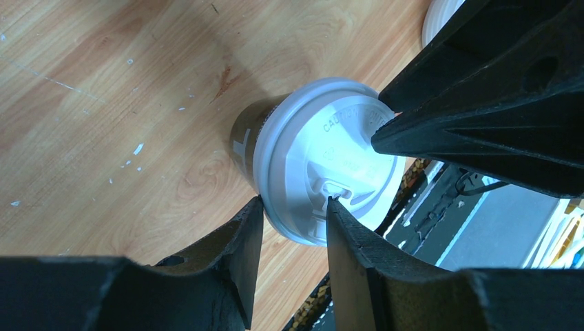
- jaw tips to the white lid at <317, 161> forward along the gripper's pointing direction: 0.4 inches
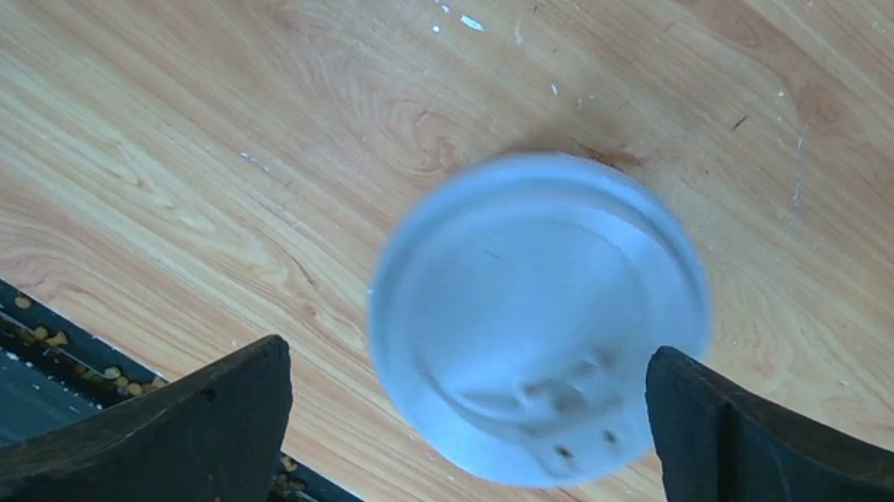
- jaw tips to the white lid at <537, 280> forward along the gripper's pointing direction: 0.6 inches
